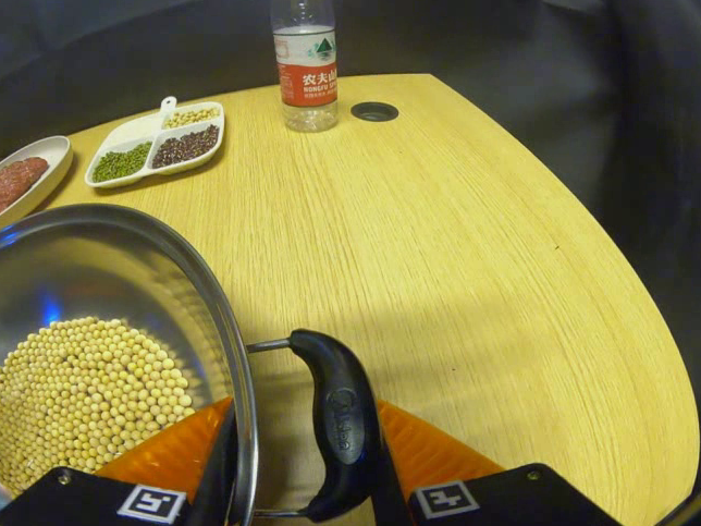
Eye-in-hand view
Prompt: Please tell me whether the point at (291, 137) or the point at (307, 404) is farther from the camera.
Response: The point at (291, 137)

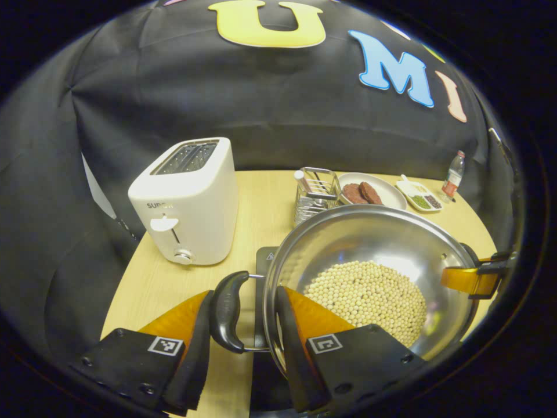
Prompt: Please tell me whether the point at (141, 120) or the point at (170, 169) is farther from the camera.
Response: The point at (141, 120)

